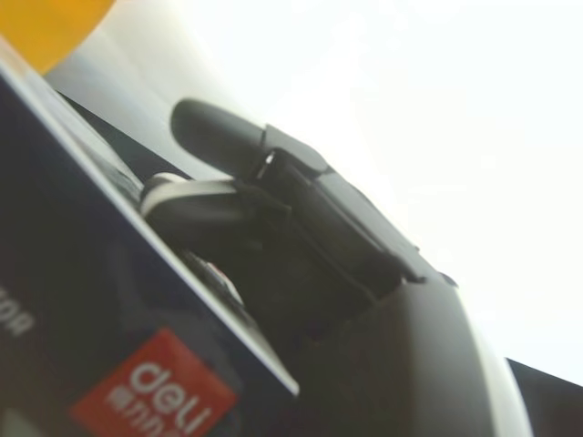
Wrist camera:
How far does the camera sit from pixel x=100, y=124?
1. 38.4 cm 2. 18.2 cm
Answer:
1
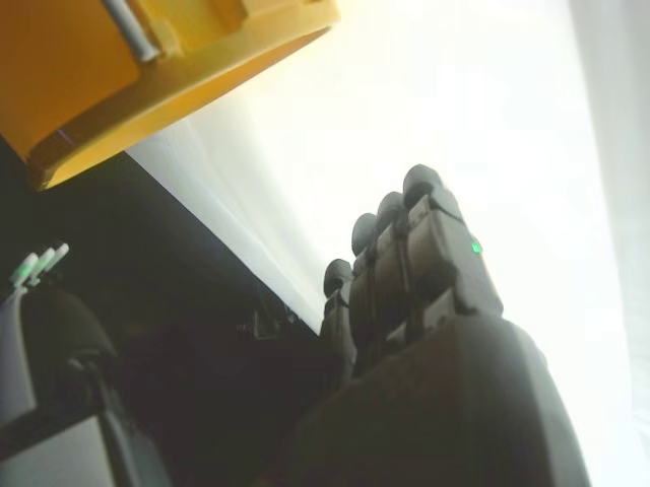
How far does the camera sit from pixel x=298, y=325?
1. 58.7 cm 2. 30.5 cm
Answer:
1
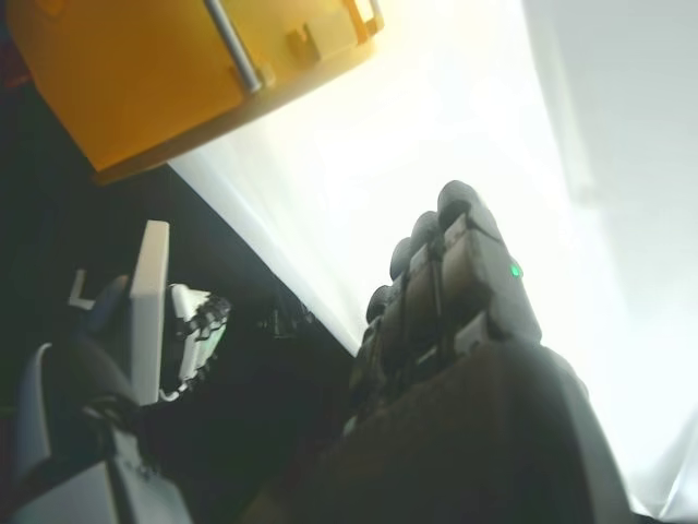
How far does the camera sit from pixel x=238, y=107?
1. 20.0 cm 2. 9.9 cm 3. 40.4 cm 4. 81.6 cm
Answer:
1
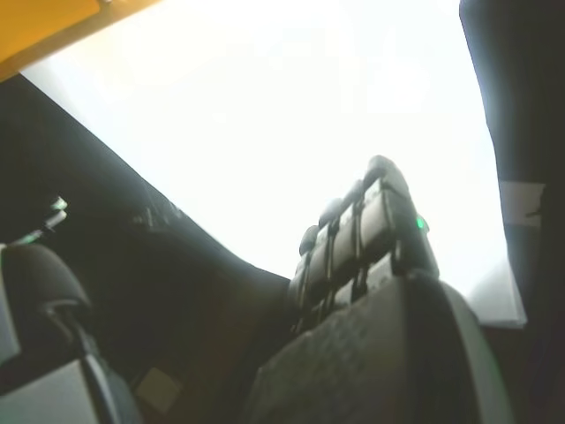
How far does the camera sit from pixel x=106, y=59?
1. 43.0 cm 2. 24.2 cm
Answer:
1
